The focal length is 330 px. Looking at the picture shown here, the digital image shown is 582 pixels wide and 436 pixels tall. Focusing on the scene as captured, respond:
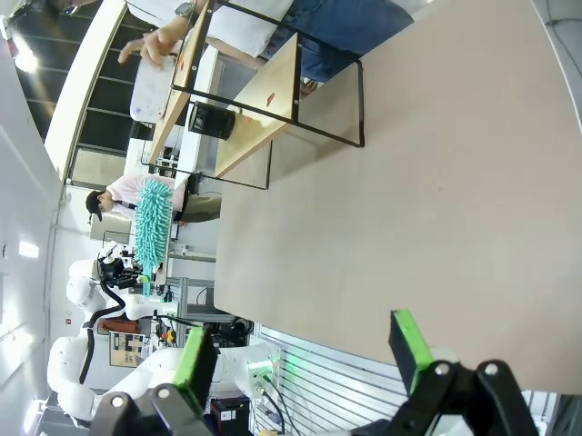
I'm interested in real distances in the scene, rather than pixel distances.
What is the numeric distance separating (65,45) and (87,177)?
265.2 cm

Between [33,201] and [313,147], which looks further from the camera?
[33,201]

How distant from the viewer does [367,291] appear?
1.779ft

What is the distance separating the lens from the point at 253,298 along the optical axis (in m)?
0.929

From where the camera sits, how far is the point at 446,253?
0.417 metres

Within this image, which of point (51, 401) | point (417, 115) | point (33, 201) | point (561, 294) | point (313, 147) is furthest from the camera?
point (51, 401)

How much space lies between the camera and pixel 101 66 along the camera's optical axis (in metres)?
4.902

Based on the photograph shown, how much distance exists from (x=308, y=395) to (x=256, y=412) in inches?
13.70

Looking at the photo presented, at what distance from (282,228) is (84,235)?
18.724ft

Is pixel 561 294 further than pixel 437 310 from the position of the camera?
No

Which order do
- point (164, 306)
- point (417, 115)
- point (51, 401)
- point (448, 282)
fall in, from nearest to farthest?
point (448, 282), point (417, 115), point (164, 306), point (51, 401)

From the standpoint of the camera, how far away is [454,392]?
88mm

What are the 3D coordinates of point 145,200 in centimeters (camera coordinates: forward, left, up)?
(83.7, 40.2, 6.7)

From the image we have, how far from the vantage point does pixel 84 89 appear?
471.1cm

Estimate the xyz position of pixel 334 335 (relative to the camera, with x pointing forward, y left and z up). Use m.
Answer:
(0.600, -0.082, -0.213)

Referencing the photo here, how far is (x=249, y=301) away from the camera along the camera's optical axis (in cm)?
94.2

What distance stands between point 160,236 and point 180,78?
1.734 ft

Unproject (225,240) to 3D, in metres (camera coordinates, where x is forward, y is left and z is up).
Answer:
(1.185, 0.241, -0.058)

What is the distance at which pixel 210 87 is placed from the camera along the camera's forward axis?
1938 millimetres

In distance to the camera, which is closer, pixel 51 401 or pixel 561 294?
pixel 561 294

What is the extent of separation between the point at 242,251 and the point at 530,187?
856mm

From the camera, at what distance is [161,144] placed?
0.641 metres

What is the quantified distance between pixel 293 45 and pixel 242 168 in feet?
2.036
